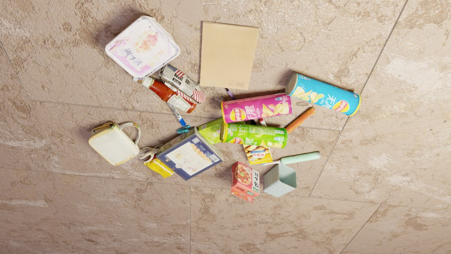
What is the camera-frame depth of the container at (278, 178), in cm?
127.3
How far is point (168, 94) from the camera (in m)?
0.959
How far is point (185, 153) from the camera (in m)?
1.175
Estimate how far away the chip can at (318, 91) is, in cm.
94.9
